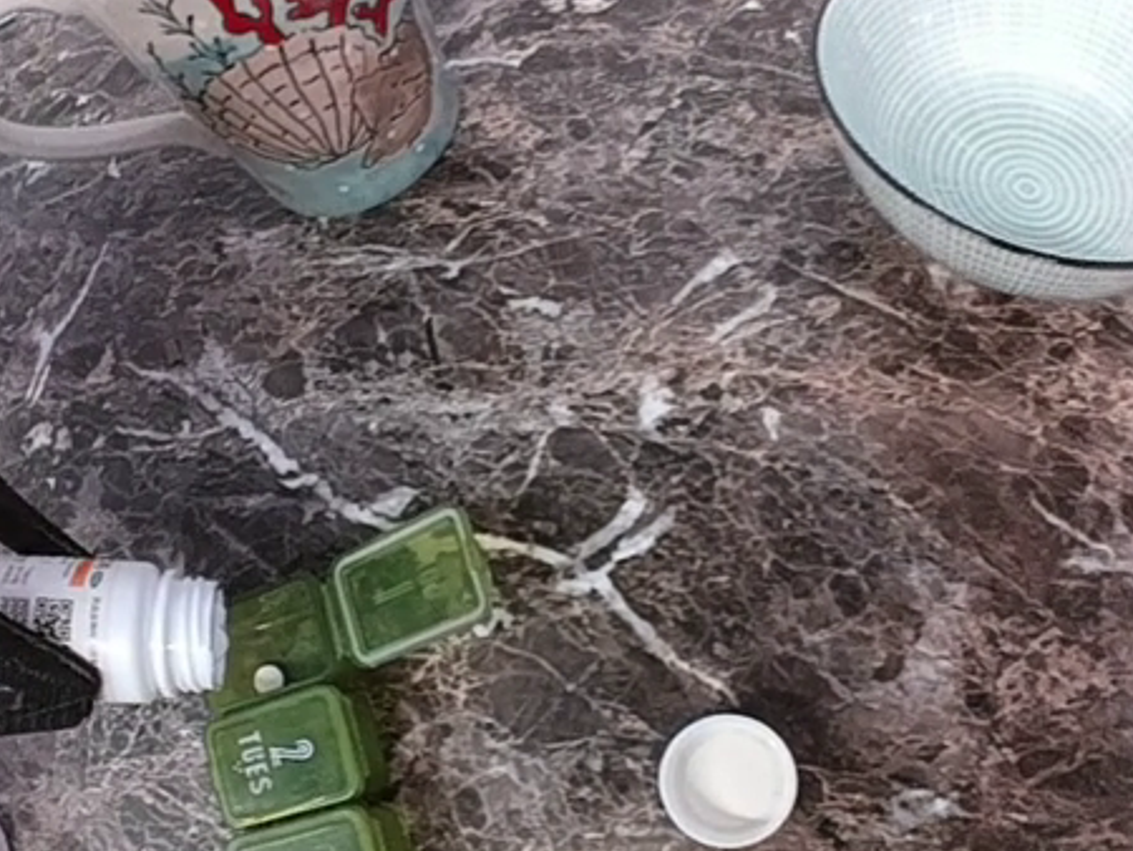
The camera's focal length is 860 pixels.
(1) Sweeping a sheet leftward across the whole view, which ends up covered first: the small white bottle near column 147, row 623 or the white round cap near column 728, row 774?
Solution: The white round cap
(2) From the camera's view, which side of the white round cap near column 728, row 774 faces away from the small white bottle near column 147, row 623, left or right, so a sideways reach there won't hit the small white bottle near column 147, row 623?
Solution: Right
